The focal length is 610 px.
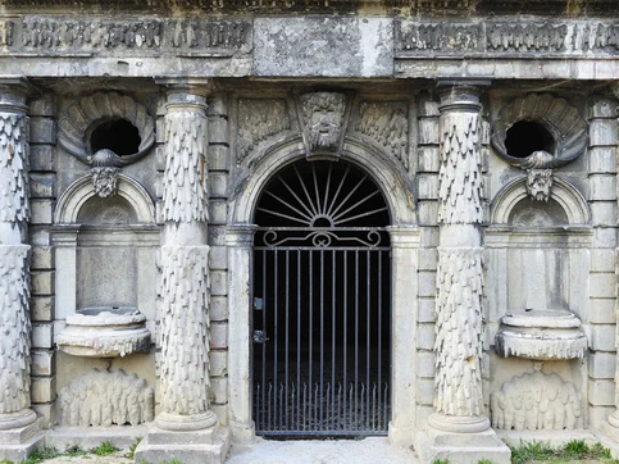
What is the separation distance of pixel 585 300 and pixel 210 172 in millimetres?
3737

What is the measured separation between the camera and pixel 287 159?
5.77m

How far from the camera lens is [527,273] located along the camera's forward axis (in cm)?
583

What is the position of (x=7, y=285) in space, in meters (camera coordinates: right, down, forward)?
(-2.67, 0.47, 5.39)

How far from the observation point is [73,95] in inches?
227

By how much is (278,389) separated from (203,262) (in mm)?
3067

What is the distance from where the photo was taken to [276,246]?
592 centimetres

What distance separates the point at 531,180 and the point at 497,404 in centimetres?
215

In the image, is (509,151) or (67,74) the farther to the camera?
(509,151)

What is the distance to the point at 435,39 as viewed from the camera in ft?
17.4

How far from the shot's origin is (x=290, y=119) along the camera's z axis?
5787 millimetres

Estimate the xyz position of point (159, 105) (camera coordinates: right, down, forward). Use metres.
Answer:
(-1.39, -1.17, 5.65)

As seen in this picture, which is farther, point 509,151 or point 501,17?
point 509,151

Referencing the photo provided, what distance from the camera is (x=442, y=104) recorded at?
542cm

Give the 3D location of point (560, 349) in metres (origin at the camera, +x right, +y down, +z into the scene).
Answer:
(2.26, 1.06, 5.43)

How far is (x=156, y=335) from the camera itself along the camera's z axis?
226 inches

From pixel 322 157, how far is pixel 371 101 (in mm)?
705

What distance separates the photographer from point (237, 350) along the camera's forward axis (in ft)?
18.8

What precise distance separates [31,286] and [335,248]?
9.38 ft

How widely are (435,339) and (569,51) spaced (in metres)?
2.82
